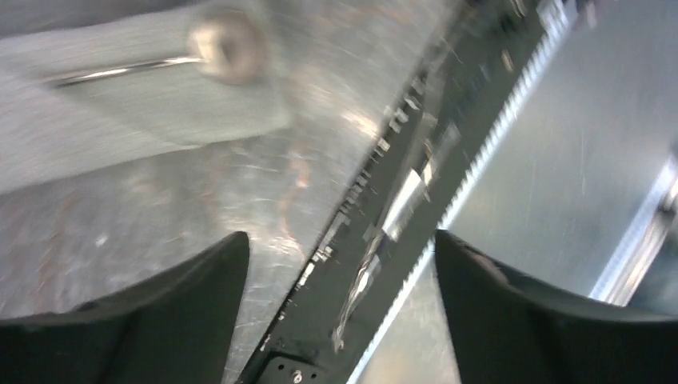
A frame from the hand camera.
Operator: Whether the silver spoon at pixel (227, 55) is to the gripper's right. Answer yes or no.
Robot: No
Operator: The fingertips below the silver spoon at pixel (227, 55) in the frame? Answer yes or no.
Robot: Yes
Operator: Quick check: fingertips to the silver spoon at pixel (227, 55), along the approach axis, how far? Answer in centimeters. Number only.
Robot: 14.9
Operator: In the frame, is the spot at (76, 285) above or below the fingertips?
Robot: Below
